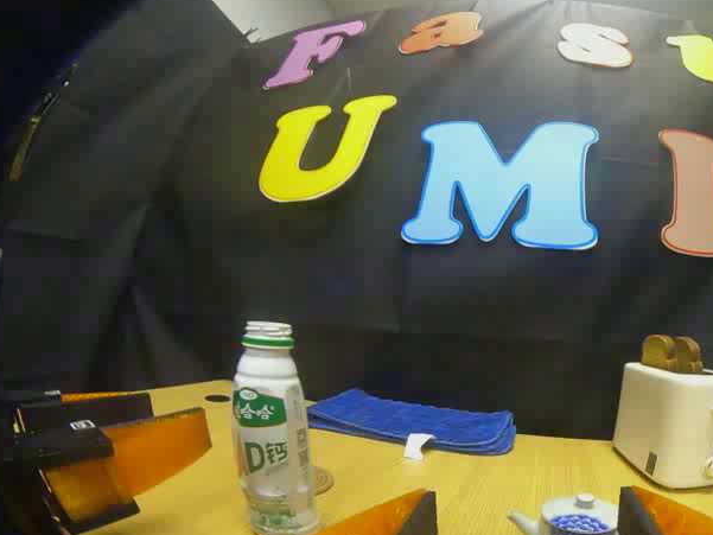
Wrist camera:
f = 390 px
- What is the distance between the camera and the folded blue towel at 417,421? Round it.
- It's about 0.55m away.
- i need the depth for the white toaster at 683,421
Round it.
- I'd estimate 0.25m.
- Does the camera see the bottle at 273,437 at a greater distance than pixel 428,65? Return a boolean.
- false
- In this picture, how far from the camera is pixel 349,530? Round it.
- Roughly 0.10m.
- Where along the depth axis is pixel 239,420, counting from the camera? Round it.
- Roughly 0.24m.
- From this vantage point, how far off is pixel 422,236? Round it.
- It's about 0.68m away.
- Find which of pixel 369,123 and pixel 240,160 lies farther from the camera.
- Pixel 240,160.
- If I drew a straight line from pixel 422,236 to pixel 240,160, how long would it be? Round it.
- Estimated: 0.56m.
